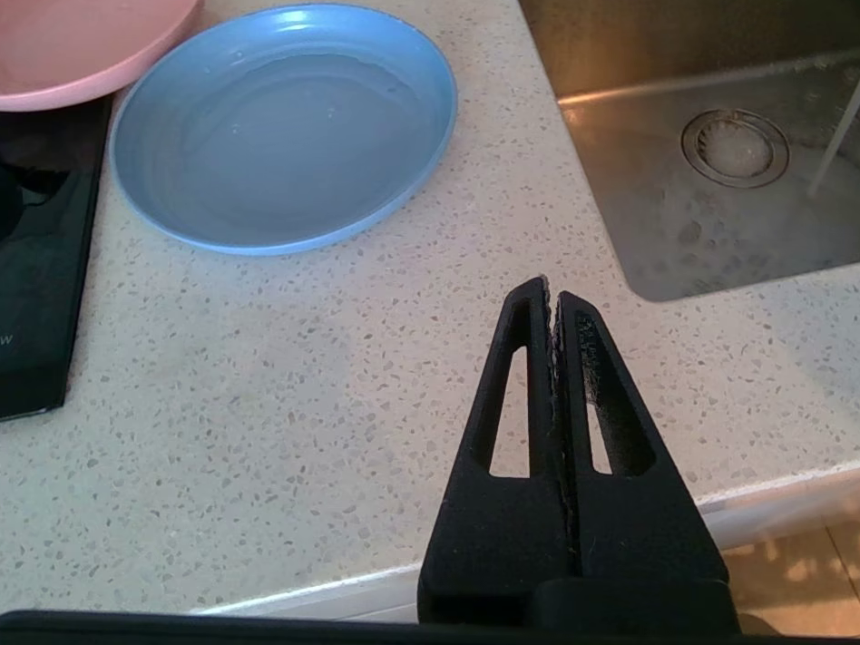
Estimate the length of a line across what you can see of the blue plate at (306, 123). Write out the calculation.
Physical size: about 20.3 cm
Edge pixels: (114, 176), (454, 84)
Size in the image = sqrt((454 - 114)^2 + (176 - 84)^2) = 352 px
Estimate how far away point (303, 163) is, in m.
0.366
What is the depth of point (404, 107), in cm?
38.0
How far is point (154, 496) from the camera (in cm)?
27.9
